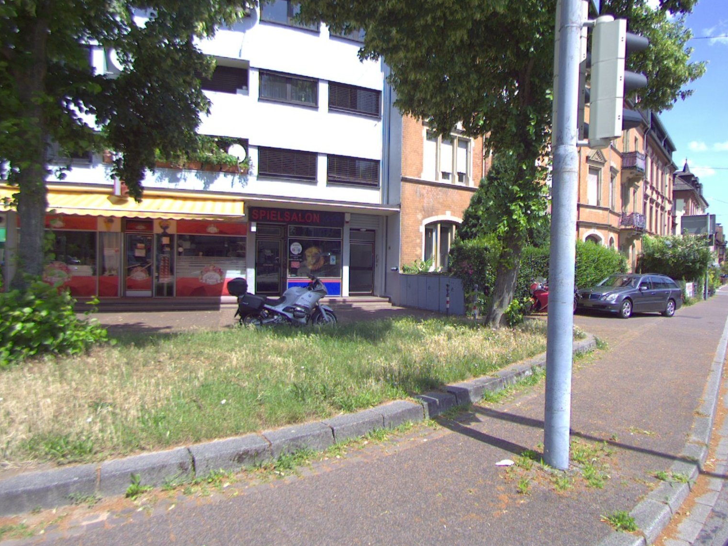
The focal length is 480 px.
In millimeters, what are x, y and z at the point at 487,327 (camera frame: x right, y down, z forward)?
(2343, 993, 8950)

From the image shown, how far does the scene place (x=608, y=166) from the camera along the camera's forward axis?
24367 mm

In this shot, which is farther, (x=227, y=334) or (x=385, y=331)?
(x=385, y=331)

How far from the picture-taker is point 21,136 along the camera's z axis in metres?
5.95

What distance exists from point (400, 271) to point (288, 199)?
479 cm

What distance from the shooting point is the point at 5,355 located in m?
5.37

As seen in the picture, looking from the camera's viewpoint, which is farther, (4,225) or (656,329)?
(4,225)

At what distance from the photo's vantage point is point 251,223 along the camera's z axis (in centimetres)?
1631

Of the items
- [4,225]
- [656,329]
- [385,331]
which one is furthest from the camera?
[4,225]

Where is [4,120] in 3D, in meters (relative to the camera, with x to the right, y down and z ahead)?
(-4.02, -1.64, 5.52)

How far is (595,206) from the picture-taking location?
78.1 ft

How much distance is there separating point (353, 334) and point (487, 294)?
3.33 m

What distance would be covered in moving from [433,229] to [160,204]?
9.87 meters

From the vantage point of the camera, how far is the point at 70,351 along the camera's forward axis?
5.94 m

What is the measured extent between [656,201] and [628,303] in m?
25.2

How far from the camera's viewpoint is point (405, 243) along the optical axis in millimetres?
17922

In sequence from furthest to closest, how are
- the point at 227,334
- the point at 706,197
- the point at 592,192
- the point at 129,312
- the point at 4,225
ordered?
the point at 706,197 > the point at 592,192 > the point at 4,225 > the point at 129,312 > the point at 227,334

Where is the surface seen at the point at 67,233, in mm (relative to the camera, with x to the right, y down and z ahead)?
(-11393, -1454, 18867)

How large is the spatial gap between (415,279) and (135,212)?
8.93 m

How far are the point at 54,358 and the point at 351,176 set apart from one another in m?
13.7

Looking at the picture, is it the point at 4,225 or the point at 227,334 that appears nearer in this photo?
the point at 227,334

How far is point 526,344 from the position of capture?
7.47 m

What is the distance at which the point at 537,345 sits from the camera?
24.8ft
